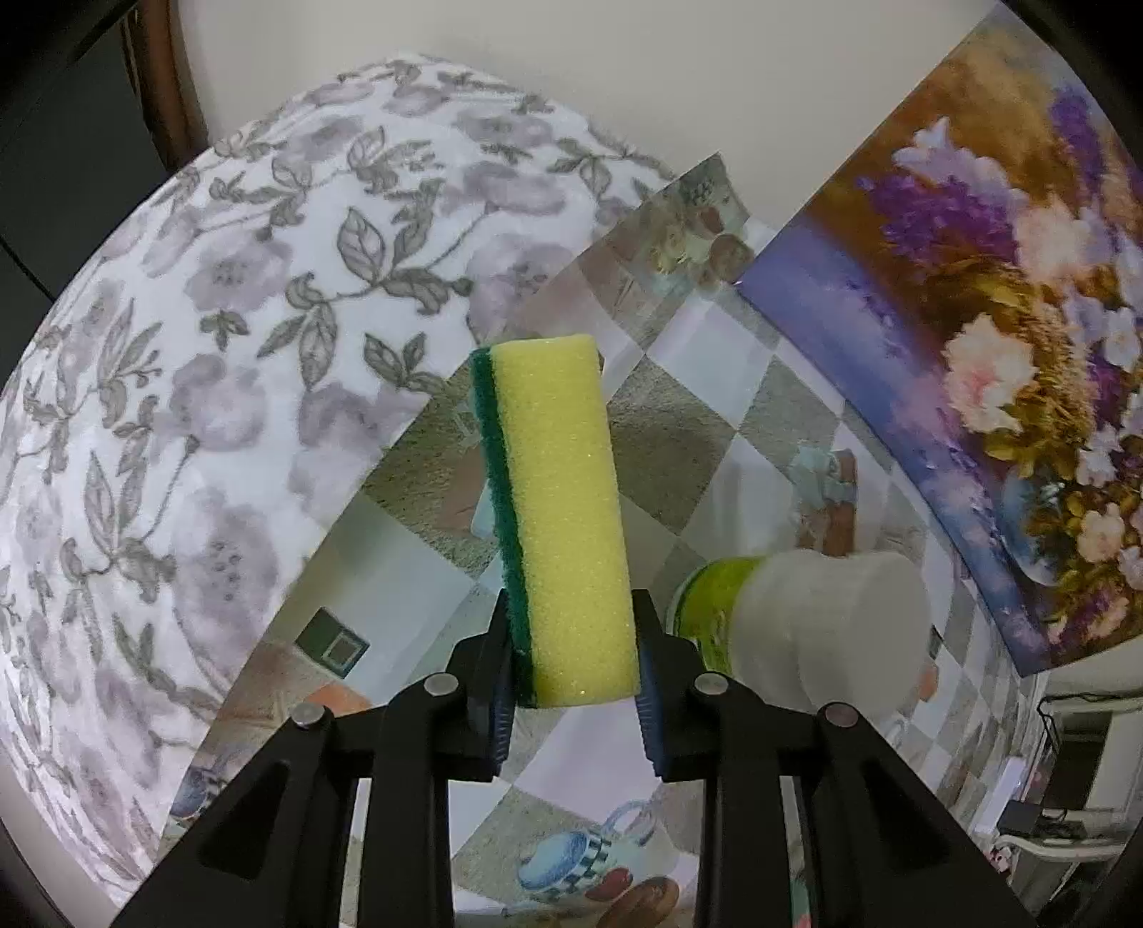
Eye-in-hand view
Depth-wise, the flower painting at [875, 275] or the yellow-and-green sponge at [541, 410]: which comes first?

the yellow-and-green sponge

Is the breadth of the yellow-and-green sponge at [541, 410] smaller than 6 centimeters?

yes

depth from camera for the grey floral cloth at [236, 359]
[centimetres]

roughly 16.1 centimeters

